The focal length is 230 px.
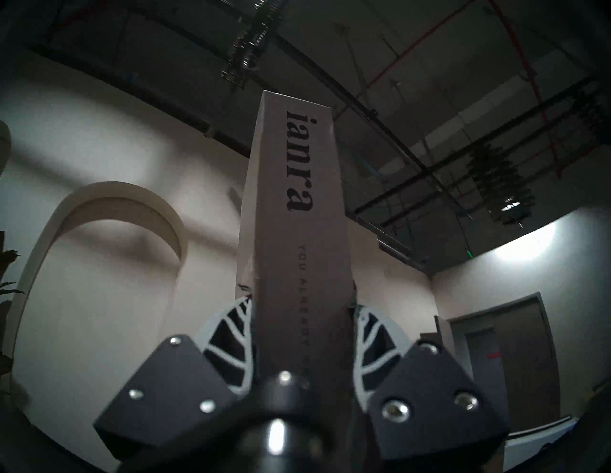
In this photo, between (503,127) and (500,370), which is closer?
(503,127)

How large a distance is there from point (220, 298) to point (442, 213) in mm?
5500

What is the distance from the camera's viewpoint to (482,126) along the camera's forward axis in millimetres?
3537

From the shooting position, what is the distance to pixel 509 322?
2.81 metres

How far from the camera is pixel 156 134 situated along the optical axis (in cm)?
163.1

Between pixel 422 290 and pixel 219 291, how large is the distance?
3427 mm

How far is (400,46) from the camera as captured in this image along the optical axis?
104.92 inches

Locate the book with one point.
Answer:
(298, 197)

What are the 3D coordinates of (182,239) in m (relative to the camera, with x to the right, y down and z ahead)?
(-0.817, 0.015, 1.536)

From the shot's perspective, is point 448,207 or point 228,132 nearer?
point 228,132

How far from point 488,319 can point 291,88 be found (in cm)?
590.1

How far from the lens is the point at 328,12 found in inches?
93.16

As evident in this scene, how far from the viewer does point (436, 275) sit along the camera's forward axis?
3991 mm

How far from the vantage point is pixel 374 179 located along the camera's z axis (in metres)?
4.75

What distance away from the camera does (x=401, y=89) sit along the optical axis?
321.0cm

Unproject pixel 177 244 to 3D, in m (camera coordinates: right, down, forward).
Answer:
(-0.880, 0.047, 1.583)

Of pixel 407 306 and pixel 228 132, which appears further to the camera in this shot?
pixel 407 306

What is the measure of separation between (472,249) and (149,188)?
6249mm
